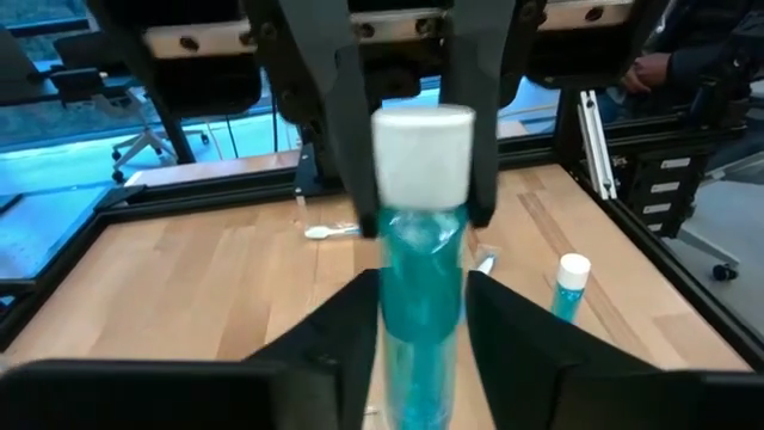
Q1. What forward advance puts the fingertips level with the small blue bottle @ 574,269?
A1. 17.9 centimeters

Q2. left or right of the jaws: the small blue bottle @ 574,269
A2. Right

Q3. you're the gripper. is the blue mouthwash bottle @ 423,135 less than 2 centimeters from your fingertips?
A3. No

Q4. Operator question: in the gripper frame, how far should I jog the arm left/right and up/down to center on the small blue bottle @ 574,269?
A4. Right 14.0 centimeters / down 8.7 centimeters

